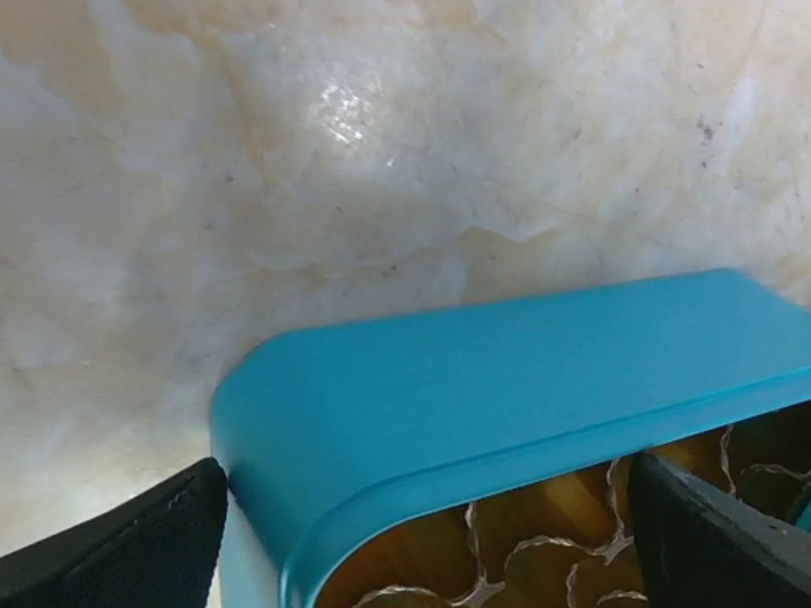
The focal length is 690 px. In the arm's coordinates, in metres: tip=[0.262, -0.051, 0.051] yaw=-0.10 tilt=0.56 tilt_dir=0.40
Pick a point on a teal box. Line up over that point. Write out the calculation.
Teal box: pixel (395, 418)
Going straight down, the gripper lands at: (357, 384)
Error right in the picture ≈ -0.007 m, ignoring height (the point only appears right of the landing spot because of the viewpoint)
Error up in the picture ≈ 0.016 m, ignoring height (the point only appears below the landing spot because of the viewpoint)
Picture right, in the arm's axes = (cos(yaw), sin(yaw)) = (cos(-0.10), sin(-0.10)) = (0.995, -0.100)
Picture up, in the arm's axes = (-sin(yaw), cos(yaw)) = (0.100, 0.995)
Move = error right × picture right + error up × picture up = -0.007 × (0.995, -0.100) + 0.016 × (0.100, 0.995) = (-0.005, 0.017) m
Goal = tip + move = (0.262, -0.051) + (-0.005, 0.017) = (0.257, -0.034) m
Distance to move = √((-0.005)² + 0.017²) = 0.018 m
Lined up before moving (within 0.02 m)? 0.018 < 0.02, so yes
